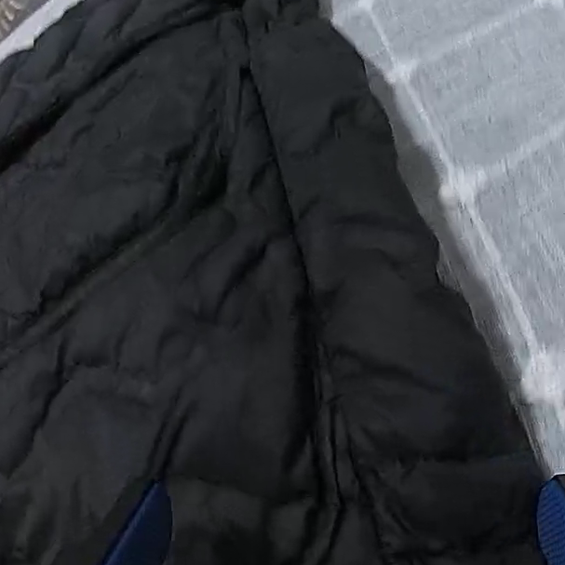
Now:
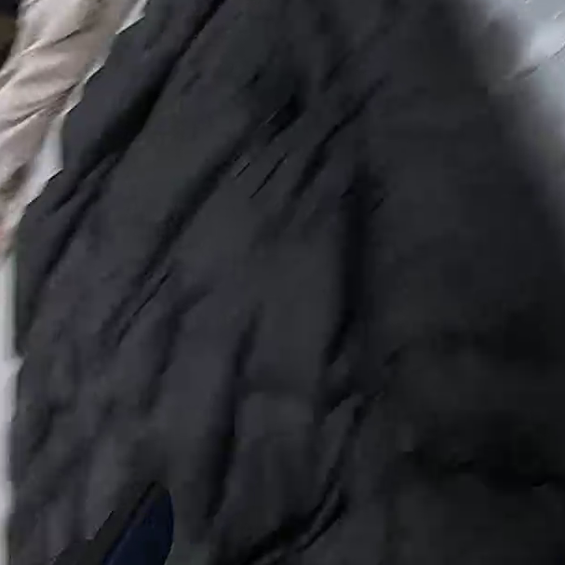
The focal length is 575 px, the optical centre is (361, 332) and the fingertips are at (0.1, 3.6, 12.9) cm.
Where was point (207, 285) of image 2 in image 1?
[106, 353]
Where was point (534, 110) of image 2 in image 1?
[451, 241]
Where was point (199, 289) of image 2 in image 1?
[95, 355]
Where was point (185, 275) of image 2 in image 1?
[76, 336]
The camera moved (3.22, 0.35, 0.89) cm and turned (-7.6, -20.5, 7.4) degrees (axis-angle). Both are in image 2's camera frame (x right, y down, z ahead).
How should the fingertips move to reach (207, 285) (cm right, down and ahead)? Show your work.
Same point in image 1: (106, 353)
Lens distortion: too large to triangulate
Estimated depth ≈ 18.8 cm
Right of the camera ≈ -5.2 cm
Down from the camera ≈ -1.6 cm
Offset = (right, down, depth) − fingertips = (-5.2, -1.6, 18.8) − (0.1, 3.6, 12.9) = (-5.3, -5.2, 5.9) cm
Would closing now pinch that exact spot? no
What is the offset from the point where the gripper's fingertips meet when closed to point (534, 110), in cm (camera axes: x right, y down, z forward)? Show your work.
Same point in image 1: (451, 241)
Lens distortion: too large to triangulate
Estimated depth ≈ 13.7 cm
Right of the camera ≈ 4.5 cm
Down from the camera ≈ -5.8 cm
Offset = (right, down, depth) − fingertips = (4.5, -5.8, 13.7) − (0.1, 3.6, 12.9) = (4.4, -9.4, 0.8) cm
Would closing now pinch that exact spot? no
